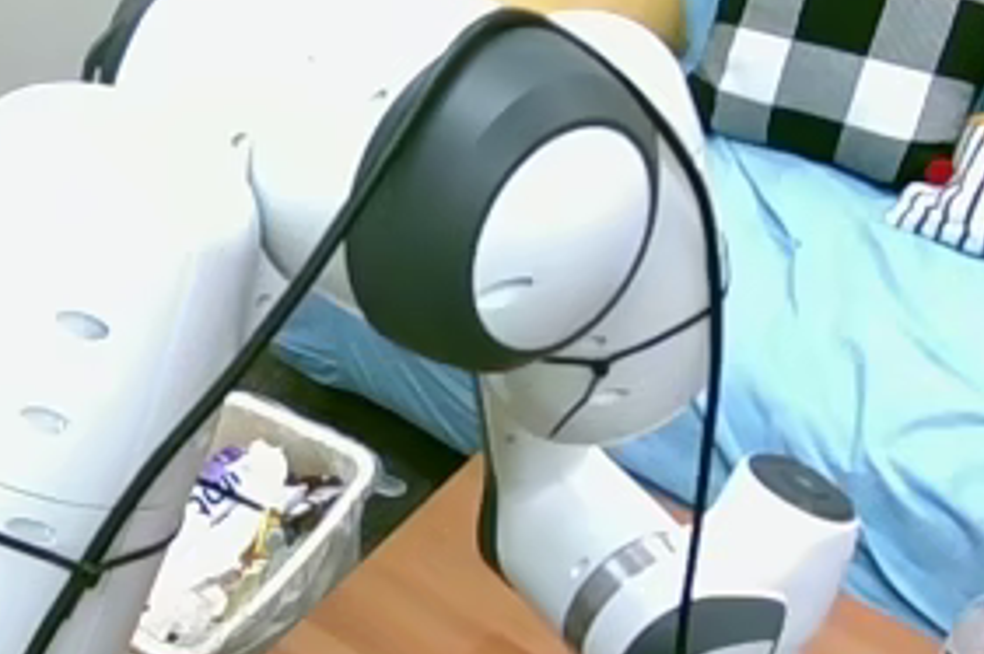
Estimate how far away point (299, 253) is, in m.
0.424
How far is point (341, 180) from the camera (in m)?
0.390
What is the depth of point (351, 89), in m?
0.390
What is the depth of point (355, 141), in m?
0.386
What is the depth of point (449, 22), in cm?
39.2
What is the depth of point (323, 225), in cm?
40.2
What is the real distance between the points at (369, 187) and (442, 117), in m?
0.028
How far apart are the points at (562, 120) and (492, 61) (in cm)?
2.7
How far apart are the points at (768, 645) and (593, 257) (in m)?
0.411
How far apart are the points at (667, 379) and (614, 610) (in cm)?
20.7
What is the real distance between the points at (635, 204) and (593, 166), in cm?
2.2
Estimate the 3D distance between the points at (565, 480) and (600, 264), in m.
0.390
